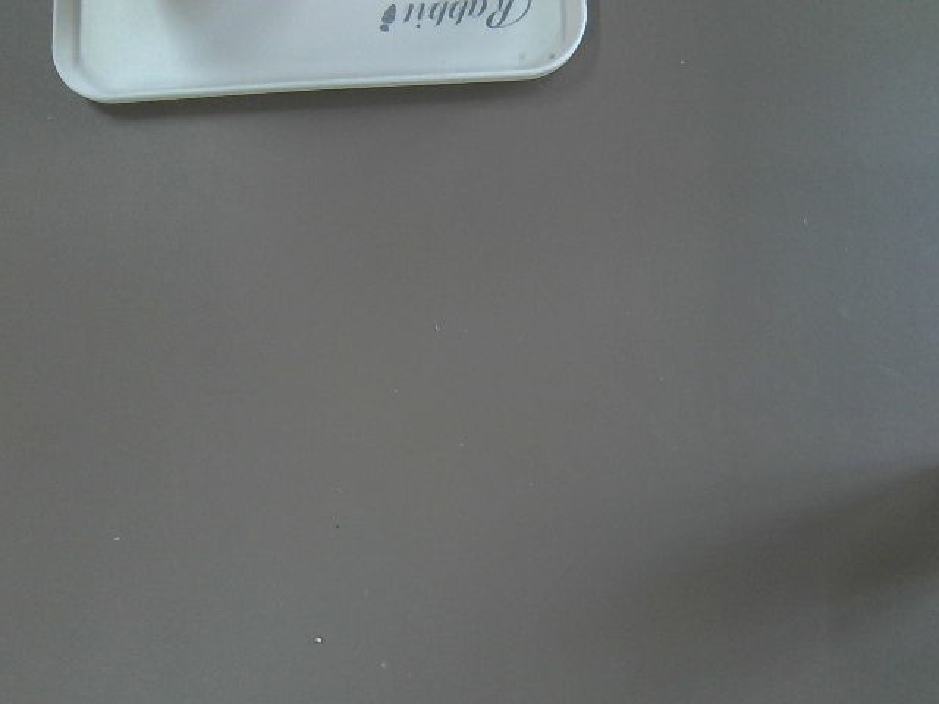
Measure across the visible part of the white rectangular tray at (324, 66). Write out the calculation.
Physical span ≈ 30.4 cm
Edge pixels: (53, 52), (574, 52)
Span in pixels = 574 - 53 = 521 px
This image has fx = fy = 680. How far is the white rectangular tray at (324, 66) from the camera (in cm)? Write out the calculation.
Depth = focal length × physical span / span in pixels = 680 × 30.4 / 521 = 39.7 cm
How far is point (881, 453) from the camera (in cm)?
36.1
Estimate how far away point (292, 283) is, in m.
0.386
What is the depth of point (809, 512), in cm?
36.0
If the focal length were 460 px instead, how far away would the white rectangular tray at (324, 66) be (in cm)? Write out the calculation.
Depth = focal length × physical span / span in pixels = 460 × 30.4 / 521 = 26.8 cm
